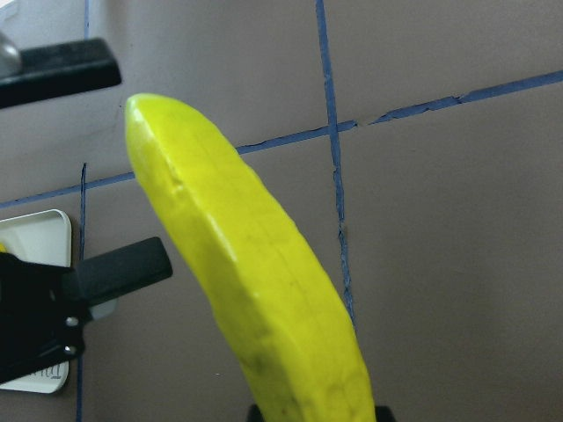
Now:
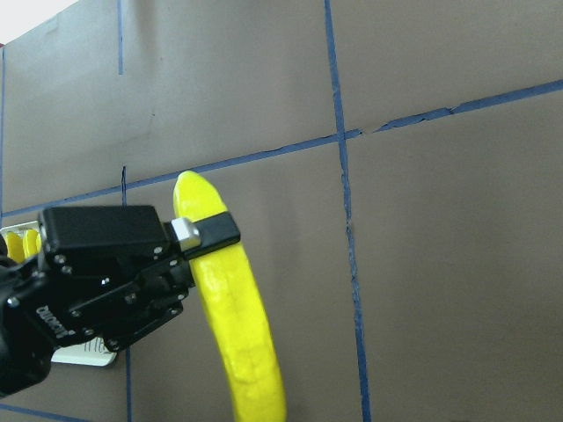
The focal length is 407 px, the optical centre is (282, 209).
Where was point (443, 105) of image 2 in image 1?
[450, 93]
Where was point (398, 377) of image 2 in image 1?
[398, 407]
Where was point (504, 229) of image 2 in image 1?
[522, 233]
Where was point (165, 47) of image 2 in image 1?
[136, 32]
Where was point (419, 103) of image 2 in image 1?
[422, 91]
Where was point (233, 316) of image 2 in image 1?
moved
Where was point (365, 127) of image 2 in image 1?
[361, 118]
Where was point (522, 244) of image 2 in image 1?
[544, 250]
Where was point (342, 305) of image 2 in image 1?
hidden
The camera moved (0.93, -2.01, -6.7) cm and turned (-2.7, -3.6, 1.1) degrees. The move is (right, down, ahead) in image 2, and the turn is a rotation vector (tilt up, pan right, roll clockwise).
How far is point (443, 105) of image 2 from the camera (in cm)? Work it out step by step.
In image 1: (450, 93)
Lens distortion: small
Without the rotation = (450, 93) rotated by (2.7, 3.6, -1.1) degrees = (481, 65)
Parallax in y = 65 - 105 = -40 px
Pixels from centre = 65 - 209 = -144 px
Depth = (focal length · move down - pixels from centre · move ahead) / parallax = (407 · (-2.01) - (-144) · (-6.7)) / (-40) = (-818.07 - 964.8) / (-40) = -1782.87 / (-40) = 44.6 cm
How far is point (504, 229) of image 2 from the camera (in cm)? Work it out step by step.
In image 1: (522, 233)
Lens distortion: small
Without the rotation = (522, 233) rotated by (2.7, 3.6, -1.1) degrees = (558, 209)
Parallax in x = 558 - 504 = 54 px
Pixels from centre = 558 - 282 = 276 px
Depth = (focal length · move right - pixels from centre · move ahead) / parallax = (407 · 0.93 - 276 · (-6.7)) / 54 = (378.51 - (-1849.2)) / 54 = 2227.71 / 54 = 41.3 cm
